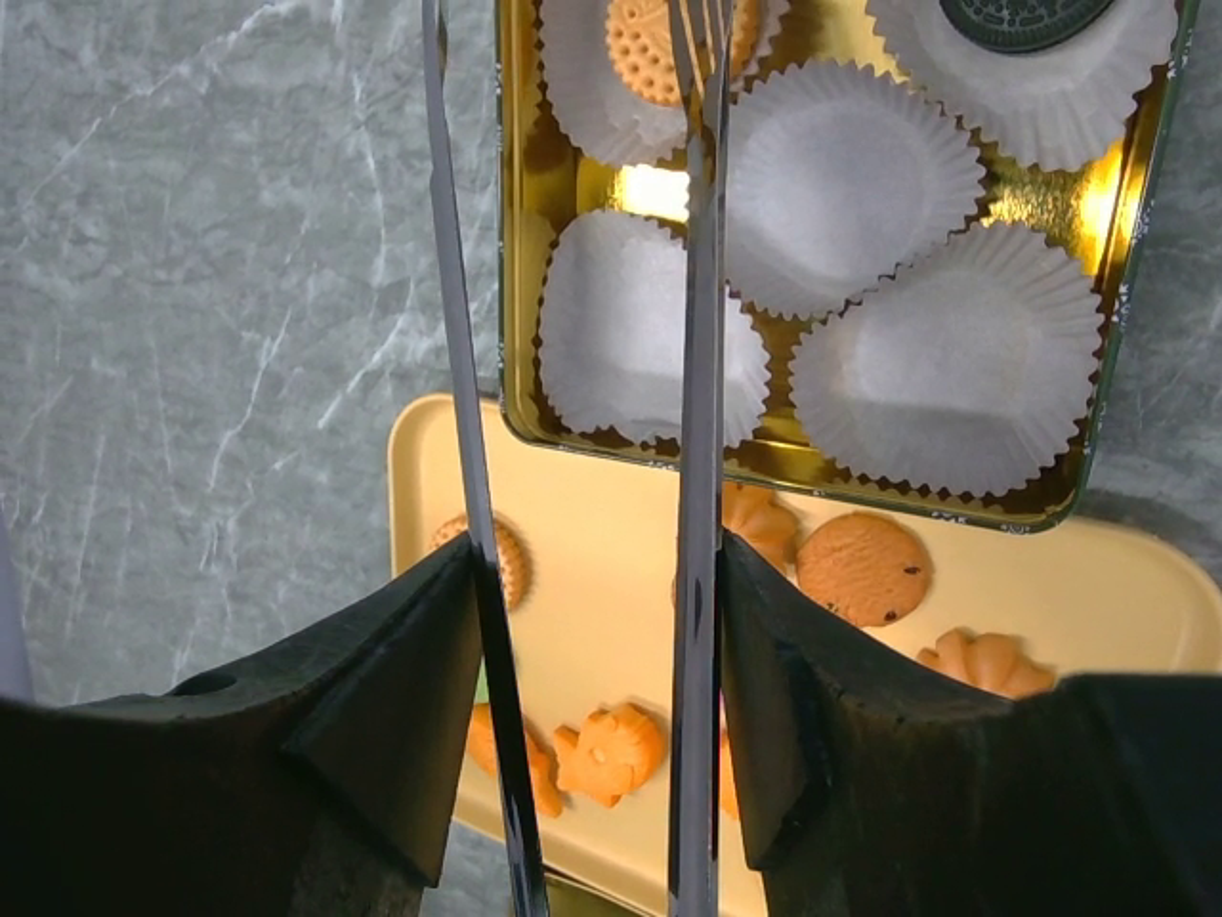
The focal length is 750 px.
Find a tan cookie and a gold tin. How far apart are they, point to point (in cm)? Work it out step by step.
Tan cookie: at (863, 564), depth ≈ 25.3 cm
Gold tin: at (1093, 211), depth ≈ 19.5 cm
Gap across the image ≈ 11.0 cm
Depth gap = 25.3 - 19.5 = 5.8 cm
Distance = √(gap across the image² + depth gap²) = √(11.0² + 5.8²) = 12.4 cm
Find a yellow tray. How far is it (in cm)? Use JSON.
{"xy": [1104, 600], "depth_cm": 22.9}
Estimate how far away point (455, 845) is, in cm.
40.4
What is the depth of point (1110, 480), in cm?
22.4
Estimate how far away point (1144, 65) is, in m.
0.173
